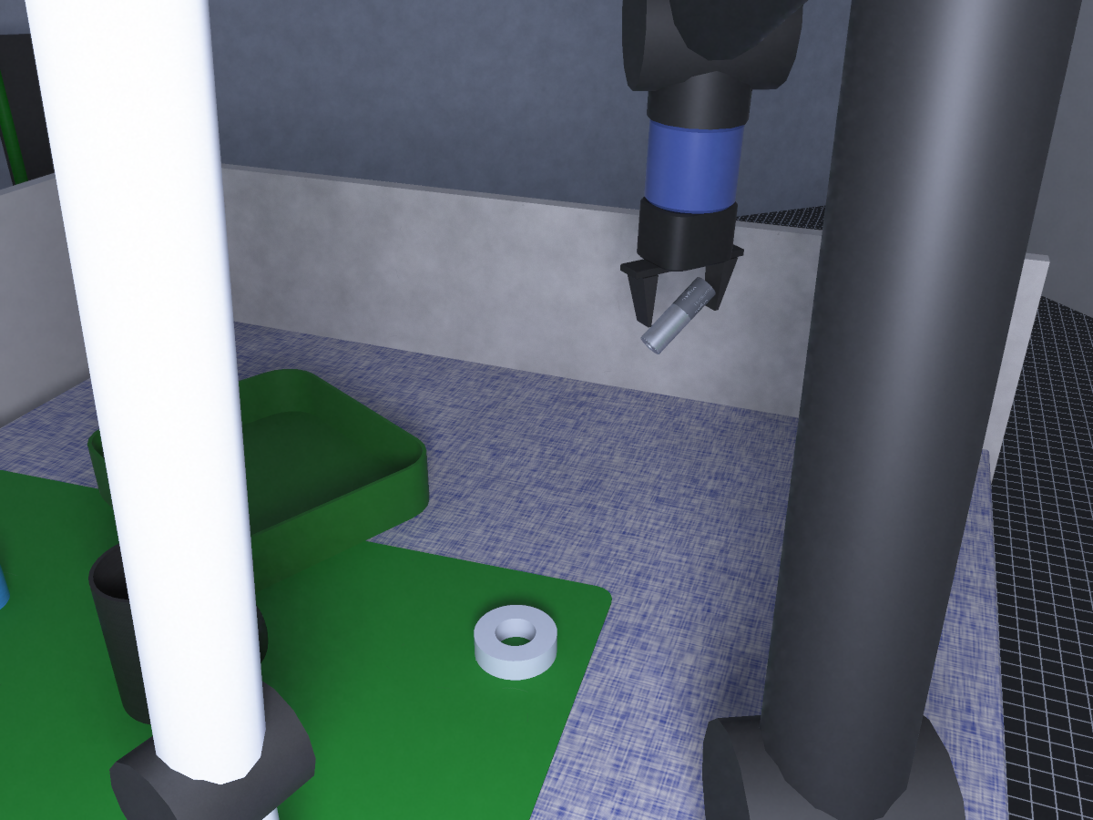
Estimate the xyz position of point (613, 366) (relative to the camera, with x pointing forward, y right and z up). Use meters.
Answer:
(1.166, 0.081, 0.052)

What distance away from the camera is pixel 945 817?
1.540 ft

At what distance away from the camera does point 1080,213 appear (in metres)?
2.905

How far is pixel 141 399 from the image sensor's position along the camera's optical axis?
0.322 meters

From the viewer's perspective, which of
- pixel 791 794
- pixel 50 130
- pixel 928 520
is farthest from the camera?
pixel 791 794

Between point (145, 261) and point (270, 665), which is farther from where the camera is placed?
point (270, 665)

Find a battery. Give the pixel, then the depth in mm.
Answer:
(678,315), 796 mm

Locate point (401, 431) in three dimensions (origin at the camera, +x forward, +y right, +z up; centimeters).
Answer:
(96.2, -14.5, -2.1)

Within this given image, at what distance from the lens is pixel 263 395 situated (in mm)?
1083

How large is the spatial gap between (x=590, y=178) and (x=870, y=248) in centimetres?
324.8

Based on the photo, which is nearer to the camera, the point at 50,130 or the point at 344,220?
the point at 50,130

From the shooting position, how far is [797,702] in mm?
451

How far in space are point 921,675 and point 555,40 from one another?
10.209ft

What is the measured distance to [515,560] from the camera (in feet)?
2.858

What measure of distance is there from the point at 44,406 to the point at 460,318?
497 mm

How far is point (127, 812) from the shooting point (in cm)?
45.7

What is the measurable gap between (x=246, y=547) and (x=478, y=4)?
3.021 meters

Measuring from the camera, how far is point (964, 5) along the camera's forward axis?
1.016 ft
